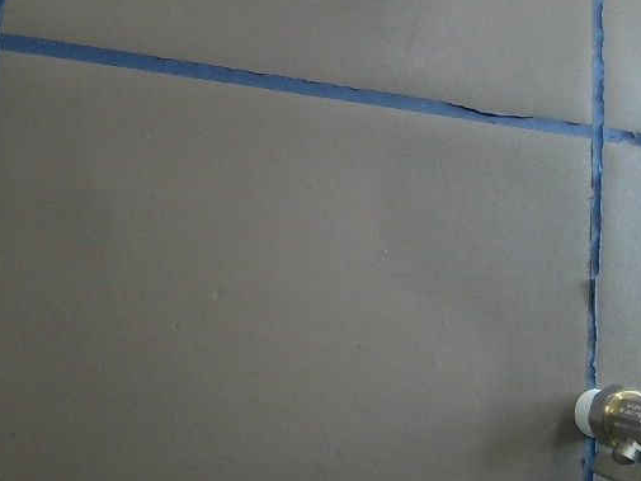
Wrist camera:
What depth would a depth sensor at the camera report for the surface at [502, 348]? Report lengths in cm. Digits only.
39

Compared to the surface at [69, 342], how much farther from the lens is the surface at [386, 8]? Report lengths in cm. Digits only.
7

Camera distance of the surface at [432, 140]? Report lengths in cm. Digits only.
40

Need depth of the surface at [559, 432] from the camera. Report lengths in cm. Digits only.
40

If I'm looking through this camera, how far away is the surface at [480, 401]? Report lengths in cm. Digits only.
39

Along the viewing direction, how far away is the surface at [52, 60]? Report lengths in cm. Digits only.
34

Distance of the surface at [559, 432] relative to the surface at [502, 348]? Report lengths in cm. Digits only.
7

